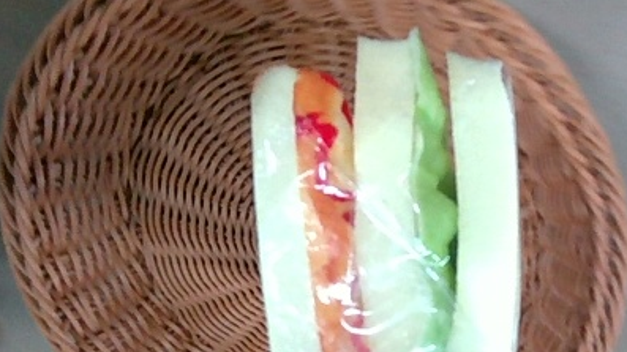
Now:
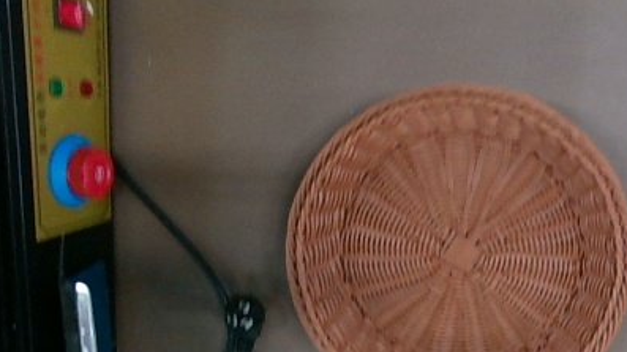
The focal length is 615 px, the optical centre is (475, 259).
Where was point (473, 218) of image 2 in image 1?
hidden
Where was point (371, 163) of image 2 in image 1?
[208, 41]
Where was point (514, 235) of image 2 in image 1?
hidden
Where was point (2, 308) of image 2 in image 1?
out of view
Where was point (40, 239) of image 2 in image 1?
out of view
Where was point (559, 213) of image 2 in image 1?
hidden
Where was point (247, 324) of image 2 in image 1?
out of view
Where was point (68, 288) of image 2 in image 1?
out of view
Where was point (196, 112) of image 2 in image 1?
out of view
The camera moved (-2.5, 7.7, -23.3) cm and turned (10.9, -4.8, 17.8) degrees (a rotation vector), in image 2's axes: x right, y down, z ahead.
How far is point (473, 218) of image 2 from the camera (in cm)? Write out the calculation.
Match in image 1: hidden, so can't triangulate
Estimated depth ≈ 54.6 cm
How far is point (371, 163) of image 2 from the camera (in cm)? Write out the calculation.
Match in image 1: (208, 41)
Lens distortion: small
Without the rotation = (208, 41) rotated by (-10.9, 4.8, -17.8) degrees = (242, 246)
Disparity in x = 242 − 371 = -129 px
Pixels from centre = 242 − 475 = -233 px
Depth = (focal length × move right − pixels from centre × move ahead) ÷ disparity = (615 × (-2.5) − (-233) × (-23.3)) ÷ (-129) = (-1537.5 − 5428.9) ÷ (-129) = -6966.4 ÷ (-129) = 54.0 cm
